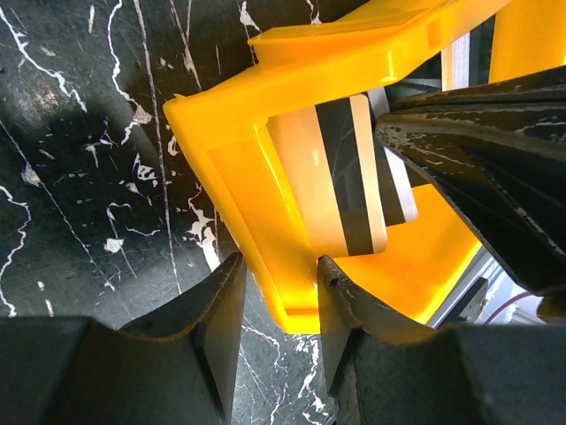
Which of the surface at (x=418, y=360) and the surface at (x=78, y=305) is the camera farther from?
surface at (x=78, y=305)

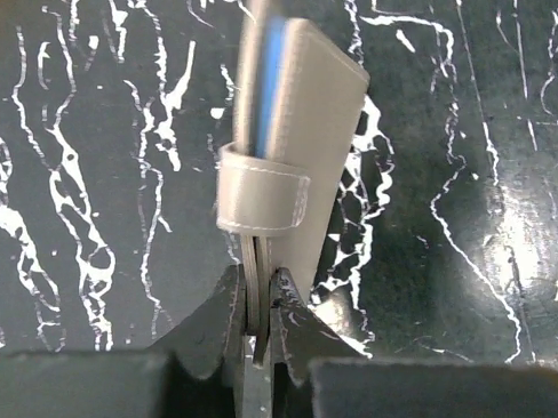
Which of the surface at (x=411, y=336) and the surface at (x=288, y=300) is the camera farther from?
surface at (x=411, y=336)

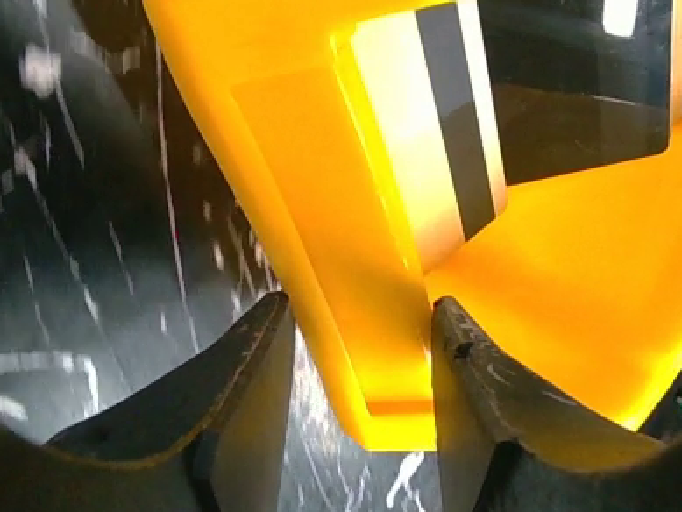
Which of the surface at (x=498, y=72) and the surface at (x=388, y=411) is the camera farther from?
surface at (x=498, y=72)

